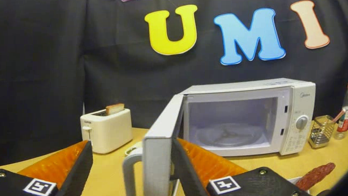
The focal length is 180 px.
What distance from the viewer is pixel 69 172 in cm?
8.8

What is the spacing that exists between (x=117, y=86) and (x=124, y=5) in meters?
0.61

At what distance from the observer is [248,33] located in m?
0.79

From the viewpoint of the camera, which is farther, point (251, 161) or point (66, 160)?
point (251, 161)

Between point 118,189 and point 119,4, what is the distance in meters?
1.15

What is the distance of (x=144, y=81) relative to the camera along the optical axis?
3.167 feet

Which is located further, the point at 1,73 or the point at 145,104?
the point at 145,104

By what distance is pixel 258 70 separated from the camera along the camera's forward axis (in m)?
0.79

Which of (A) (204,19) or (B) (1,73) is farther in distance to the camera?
(A) (204,19)

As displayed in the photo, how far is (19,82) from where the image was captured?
1.999 feet

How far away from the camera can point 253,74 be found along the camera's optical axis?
804 mm

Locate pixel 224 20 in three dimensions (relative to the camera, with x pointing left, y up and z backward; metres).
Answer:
(-0.292, 0.447, -0.821)

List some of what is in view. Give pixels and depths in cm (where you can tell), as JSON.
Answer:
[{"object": "bottle", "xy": [346, 109]}, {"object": "glass turntable", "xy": [227, 135]}, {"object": "reddish sausage-like food", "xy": [315, 176]}, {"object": "white microwave", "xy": [267, 117]}, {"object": "white toaster", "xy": [106, 129], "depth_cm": 56.8}, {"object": "wire basket", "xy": [322, 131]}]

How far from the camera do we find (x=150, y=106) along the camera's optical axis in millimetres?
969

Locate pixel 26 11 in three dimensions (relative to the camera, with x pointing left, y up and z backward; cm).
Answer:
(76.2, 51.4, -57.3)

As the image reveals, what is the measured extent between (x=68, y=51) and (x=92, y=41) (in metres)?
0.18

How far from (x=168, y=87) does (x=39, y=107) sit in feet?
2.32

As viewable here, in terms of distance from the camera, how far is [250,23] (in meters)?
0.78
